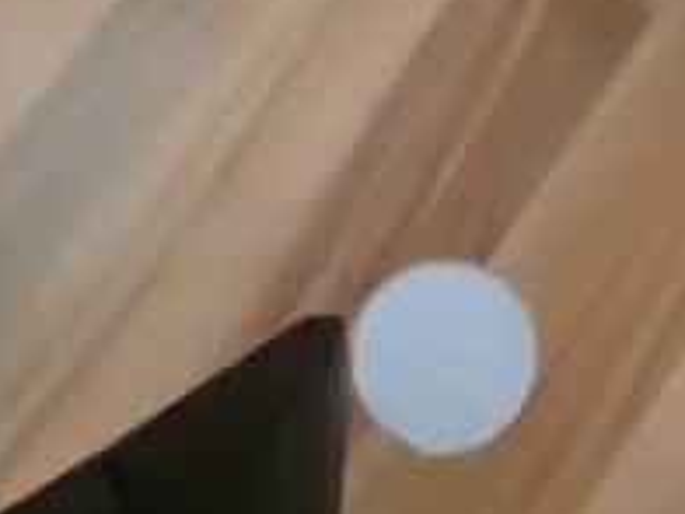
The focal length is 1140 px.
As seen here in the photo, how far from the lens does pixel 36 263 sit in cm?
21.8

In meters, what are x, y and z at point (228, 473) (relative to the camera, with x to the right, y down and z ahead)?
(-0.007, 0.014, 0.075)

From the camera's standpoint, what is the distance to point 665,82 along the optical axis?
0.746 ft

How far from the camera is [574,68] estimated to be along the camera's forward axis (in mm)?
226

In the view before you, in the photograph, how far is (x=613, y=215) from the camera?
0.226m

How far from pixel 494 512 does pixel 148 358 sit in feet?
0.238

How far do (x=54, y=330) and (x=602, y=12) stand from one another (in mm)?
124

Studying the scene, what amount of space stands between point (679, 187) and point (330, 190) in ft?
0.235

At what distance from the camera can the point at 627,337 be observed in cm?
22.6

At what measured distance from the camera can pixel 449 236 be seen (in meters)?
0.224

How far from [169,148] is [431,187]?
51 mm

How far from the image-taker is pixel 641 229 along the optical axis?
0.226 m

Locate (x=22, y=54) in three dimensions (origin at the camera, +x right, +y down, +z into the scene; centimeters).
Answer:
(-5.9, -3.9, 21.9)

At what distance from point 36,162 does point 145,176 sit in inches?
0.78

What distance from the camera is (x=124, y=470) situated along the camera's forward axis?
0.251ft

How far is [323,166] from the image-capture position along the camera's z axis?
0.222m

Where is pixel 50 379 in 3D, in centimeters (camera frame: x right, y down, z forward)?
(-5.3, 2.2, 21.8)
